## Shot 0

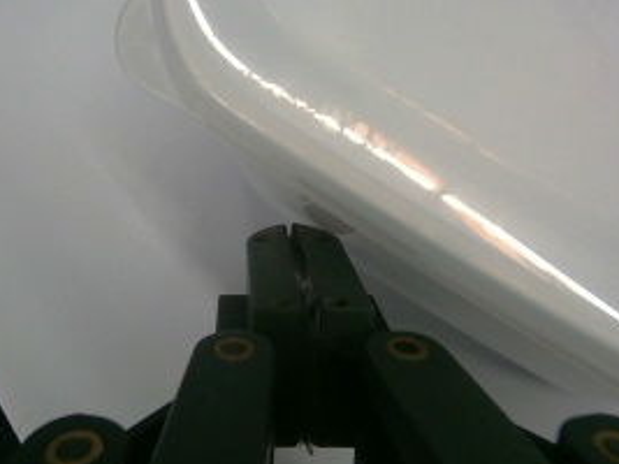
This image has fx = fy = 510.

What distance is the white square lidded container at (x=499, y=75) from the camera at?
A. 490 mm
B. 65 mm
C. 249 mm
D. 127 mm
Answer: D
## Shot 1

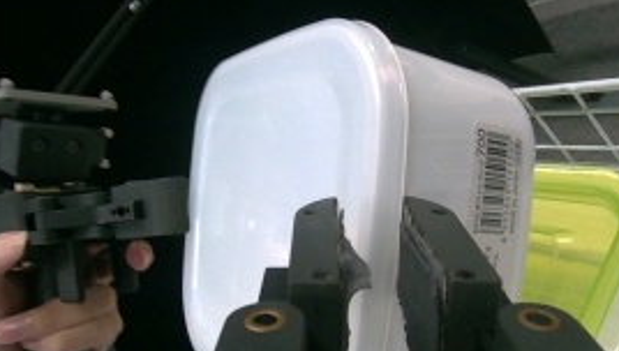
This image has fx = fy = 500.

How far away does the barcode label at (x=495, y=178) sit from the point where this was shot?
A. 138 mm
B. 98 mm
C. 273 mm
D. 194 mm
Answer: A
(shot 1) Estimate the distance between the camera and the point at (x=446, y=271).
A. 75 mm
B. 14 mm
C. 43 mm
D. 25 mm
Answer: A
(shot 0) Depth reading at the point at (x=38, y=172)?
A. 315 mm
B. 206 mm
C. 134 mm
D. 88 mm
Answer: C
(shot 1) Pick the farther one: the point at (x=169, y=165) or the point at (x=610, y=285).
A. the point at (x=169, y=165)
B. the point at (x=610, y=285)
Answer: A
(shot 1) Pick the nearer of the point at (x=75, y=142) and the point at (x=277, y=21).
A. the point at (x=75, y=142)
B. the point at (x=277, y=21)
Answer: A
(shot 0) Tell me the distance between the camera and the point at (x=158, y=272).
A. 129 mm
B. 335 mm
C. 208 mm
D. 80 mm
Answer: A
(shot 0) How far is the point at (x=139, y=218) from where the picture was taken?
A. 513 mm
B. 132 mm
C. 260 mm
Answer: B
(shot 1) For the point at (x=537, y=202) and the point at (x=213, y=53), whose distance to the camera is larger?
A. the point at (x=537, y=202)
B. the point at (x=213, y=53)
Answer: B
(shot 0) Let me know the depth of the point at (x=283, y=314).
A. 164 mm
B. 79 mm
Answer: B
